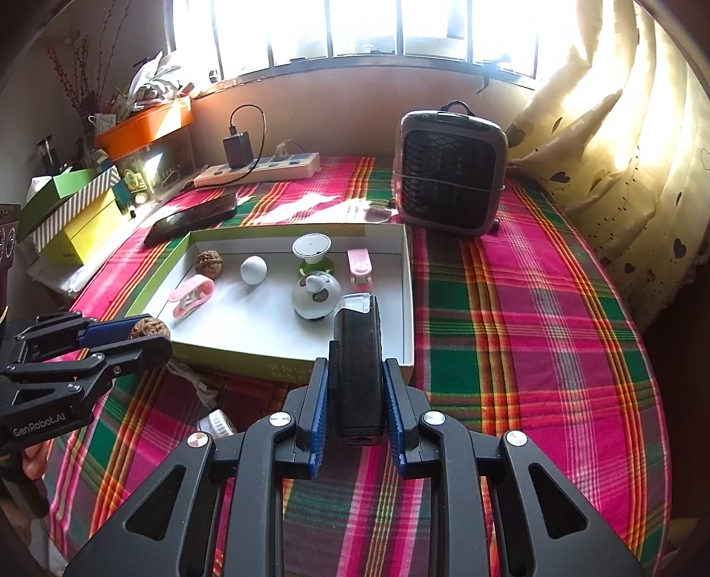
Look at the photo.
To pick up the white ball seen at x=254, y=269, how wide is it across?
2.7 centimetres

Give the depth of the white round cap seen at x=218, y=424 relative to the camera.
13.4 centimetres

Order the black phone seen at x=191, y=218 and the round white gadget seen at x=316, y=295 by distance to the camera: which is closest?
the round white gadget

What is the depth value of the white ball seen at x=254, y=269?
23.6 centimetres

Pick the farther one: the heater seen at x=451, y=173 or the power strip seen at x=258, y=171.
the power strip

